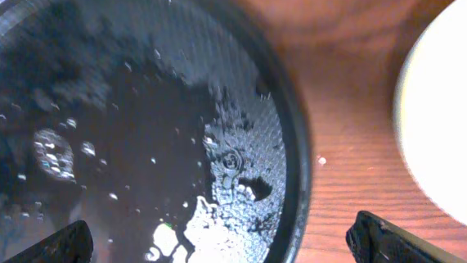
1. With depth held fixed, what translation aligns the gripper with the pale plate at <446, 117>? Roughly is fine. Write numbers in words.
eighteen centimetres right, zero centimetres up
2. Measured only along the gripper's pointing direction, how far away from the fingertips is the pale plate at <446, 117>? Roughly is fine. Write numbers in words.
twelve centimetres
